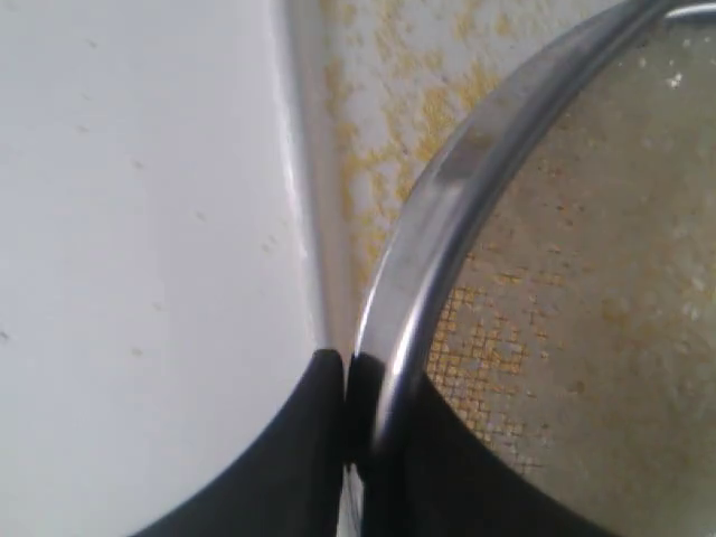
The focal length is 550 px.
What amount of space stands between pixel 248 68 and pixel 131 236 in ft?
0.23

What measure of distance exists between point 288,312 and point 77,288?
0.07 meters

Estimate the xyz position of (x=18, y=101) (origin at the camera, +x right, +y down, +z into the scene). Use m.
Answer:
(-0.106, -0.044, 0.174)

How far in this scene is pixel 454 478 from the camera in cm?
7.1

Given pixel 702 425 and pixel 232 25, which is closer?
pixel 702 425

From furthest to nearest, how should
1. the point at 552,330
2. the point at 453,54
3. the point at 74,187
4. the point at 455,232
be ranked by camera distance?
the point at 453,54
the point at 74,187
the point at 552,330
the point at 455,232

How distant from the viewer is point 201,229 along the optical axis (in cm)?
18.9

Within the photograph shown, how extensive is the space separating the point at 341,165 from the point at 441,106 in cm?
4.3

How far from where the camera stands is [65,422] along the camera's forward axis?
182 mm

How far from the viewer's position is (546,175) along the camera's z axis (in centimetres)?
12.4

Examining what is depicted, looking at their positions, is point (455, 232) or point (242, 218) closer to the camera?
point (455, 232)

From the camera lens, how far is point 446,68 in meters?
0.20

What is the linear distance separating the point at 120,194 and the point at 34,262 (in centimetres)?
3.4

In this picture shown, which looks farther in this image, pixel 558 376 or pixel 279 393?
pixel 279 393

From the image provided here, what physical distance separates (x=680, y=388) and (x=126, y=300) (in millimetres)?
164

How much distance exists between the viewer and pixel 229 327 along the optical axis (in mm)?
193

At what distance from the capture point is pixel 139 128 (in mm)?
183

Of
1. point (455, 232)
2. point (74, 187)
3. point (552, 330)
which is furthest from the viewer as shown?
point (74, 187)

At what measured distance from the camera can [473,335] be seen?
129 millimetres

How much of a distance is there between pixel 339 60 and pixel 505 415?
0.13m

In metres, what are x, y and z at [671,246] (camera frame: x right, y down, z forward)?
(0.075, 0.001, 0.133)

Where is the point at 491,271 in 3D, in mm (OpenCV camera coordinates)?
(31, 6, 127)

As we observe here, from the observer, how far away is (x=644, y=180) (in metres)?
0.13
